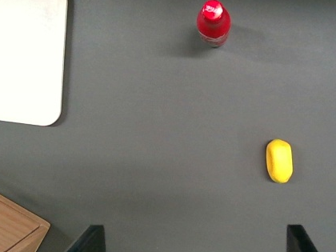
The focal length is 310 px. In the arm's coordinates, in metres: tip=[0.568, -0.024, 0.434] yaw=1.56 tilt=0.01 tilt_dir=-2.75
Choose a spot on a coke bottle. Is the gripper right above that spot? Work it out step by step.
Coke bottle: at (213, 23)
Spot straight below the gripper: (209, 126)
Gap right in the picture: about 0.011 m
Gap up in the picture: about 0.157 m
Picture right, in the arm's axes = (cos(yaw), sin(yaw)) = (cos(1.56), sin(1.56)) = (0.011, 1.000)
Picture up, in the arm's axes = (-sin(yaw), cos(yaw)) = (-1.000, 0.011)
Move = gap right * picture right + gap up * picture up = 0.011 * (0.011, 1.000) + 0.157 * (-1.000, 0.011) = (-0.157, 0.013) m
Target = tip + move = (0.568, -0.024) + (-0.157, 0.013) = (0.411, -0.011) m
Distance to move = sqrt((-0.157)^2 + 0.013^2) = 0.158 m
Lined up (within 0.02 m)? 0.158 >= 0.02, so no
